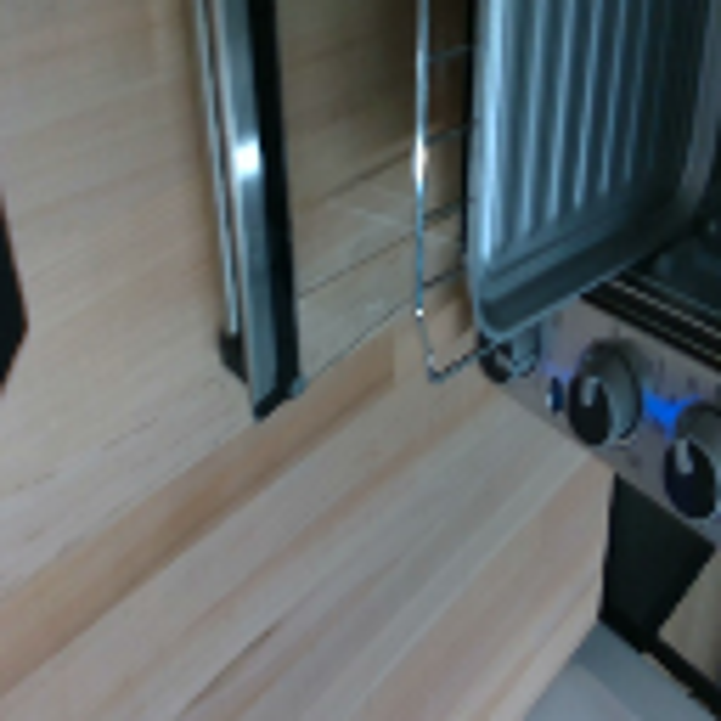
Can you see the control knobs? Answer: Yes.
